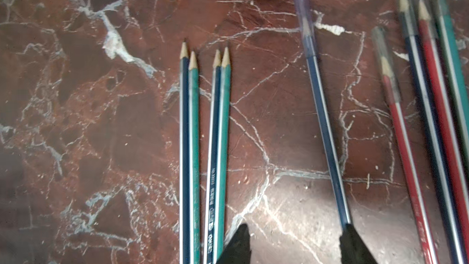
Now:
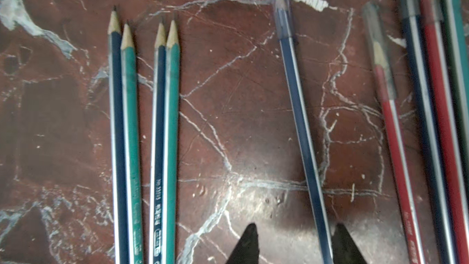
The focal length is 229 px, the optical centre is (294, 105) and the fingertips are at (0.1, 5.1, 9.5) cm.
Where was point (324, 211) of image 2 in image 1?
[344, 196]
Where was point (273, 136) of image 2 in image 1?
[301, 134]
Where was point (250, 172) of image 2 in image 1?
[283, 163]
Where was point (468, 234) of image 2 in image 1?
out of view
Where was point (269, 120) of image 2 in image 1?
[298, 121]
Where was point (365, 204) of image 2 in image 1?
[379, 191]
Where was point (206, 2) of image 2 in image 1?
[250, 32]
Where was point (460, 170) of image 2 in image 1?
[459, 162]
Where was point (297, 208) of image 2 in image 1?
[322, 193]
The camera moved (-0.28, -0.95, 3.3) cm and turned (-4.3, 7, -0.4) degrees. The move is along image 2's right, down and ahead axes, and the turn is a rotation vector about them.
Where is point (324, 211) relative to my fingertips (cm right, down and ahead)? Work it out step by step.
Match in image 1: (344, 196)
Lens distortion: small
Corrected for the turn = (344, 196) rotated by (4.3, -7, 0.4) degrees = (314, 175)
Disparity in y = 175 - 211 = -36 px
Pixels from centre = 175 - 105 = 70 px
Depth = (focal length · move down - pixels from centre · move ahead) / disparity = (229 · (-0.95) - 70 · 3.3) / (-36) = (-217.55 - 231) / (-36) = -448.55 / (-36) = 12.5 cm
Right of the camera ≈ 1.6 cm
Down from the camera ≈ 5.4 cm
Offset = (right, down, depth) - fingertips = (1.6, 5.4, 12.5) - (0.1, 5.1, 9.5) = (1.5, 0.3, 3.0) cm
Between the fingers? no
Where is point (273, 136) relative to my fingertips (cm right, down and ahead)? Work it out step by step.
Match in image 1: (301, 134)
Lens distortion: small
Corrected for the turn = (301, 134) rotated by (4.3, -7, 0.4) degrees = (273, 117)
Disparity in y = 117 - 136 = -19 px
Pixels from centre = 117 - 105 = 12 px
Depth = (focal length · move down - pixels from centre · move ahead) / disparity = (229 · (-0.95) - 12 · 3.3) / (-19) = (-217.55 - 39.6) / (-19) = -257.15 / (-19) = 13.5 cm
Right of the camera = (x - centre x) · depth / focal length = (273 - 294) · 13.5 / 229 = -1.2 cm
Down from the camera = (y - centre y) · depth / focal length = (136 - 105) · 13.5 / 229 = 1.8 cm
Offset = (right, down, depth) - fingertips = (-1.2, 1.8, 13.5) - (0.1, 5.1, 9.5) = (-1.3, -3.3, 4.0) cm
Between the fingers? no
